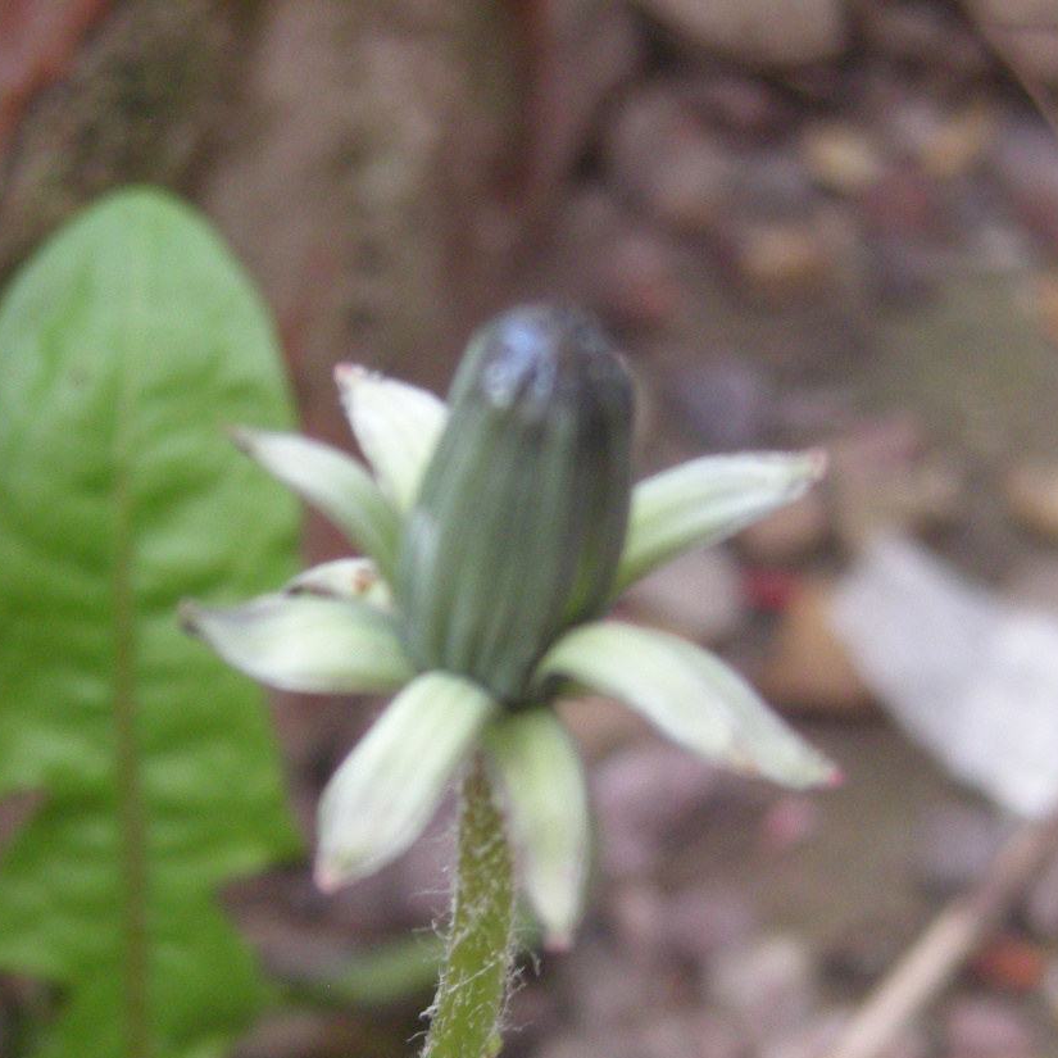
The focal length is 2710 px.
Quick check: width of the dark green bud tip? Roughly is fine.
8 mm.
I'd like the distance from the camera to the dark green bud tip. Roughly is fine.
104 mm.
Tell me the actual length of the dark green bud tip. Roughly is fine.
15 mm.
